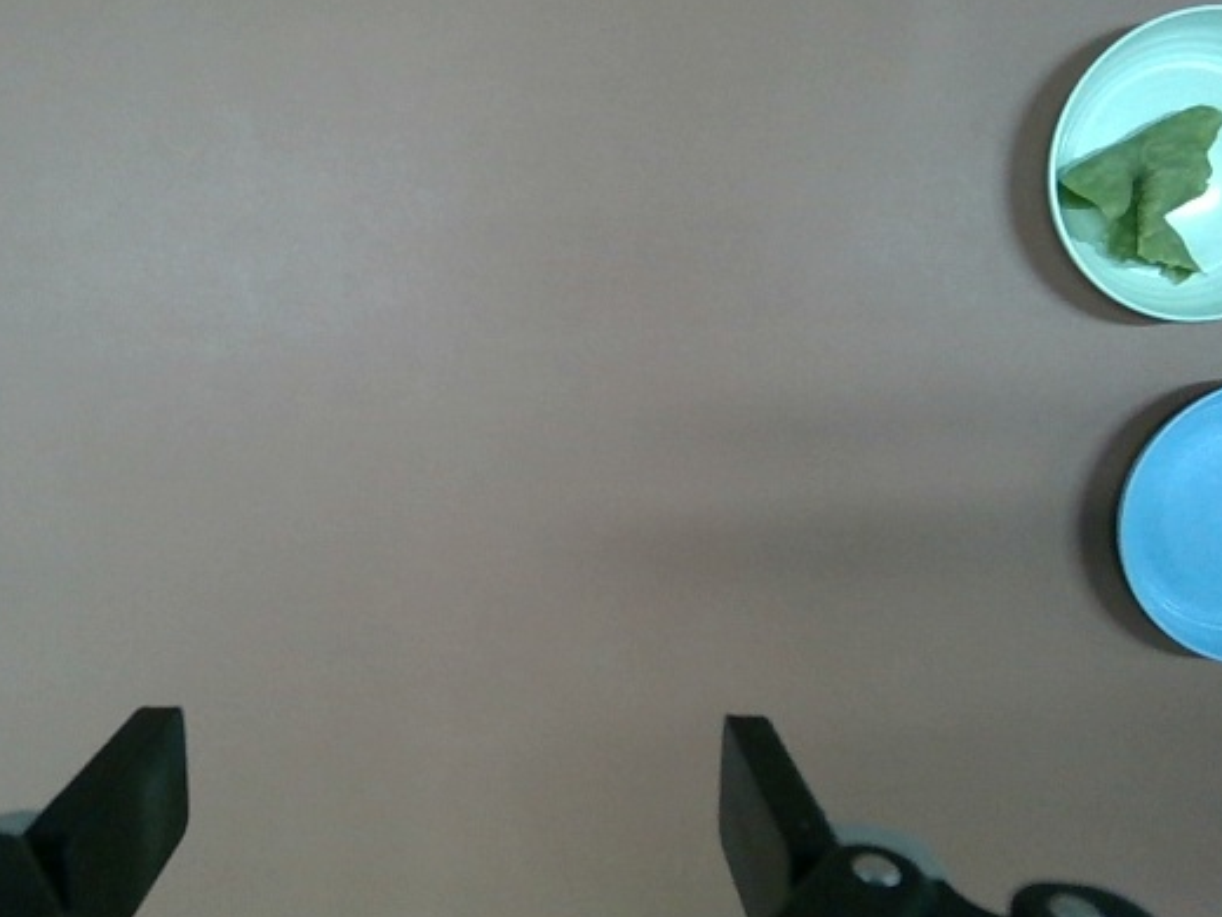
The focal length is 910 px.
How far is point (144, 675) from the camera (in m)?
0.65
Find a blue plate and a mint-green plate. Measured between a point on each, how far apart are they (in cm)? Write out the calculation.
Blue plate: at (1187, 523), depth ≈ 62.2 cm
Mint-green plate: at (1192, 57), depth ≈ 59.1 cm
Gap in the image plane ≈ 30.9 cm
Depth gap = 62.2 - 59.1 = 3.1 cm
Distance = sqrt(gap in the image plane^2 + depth gap^2) = sqrt(30.9^2 + 3.1^2) = 31.1 cm
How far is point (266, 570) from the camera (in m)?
0.64
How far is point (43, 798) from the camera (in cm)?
66.1
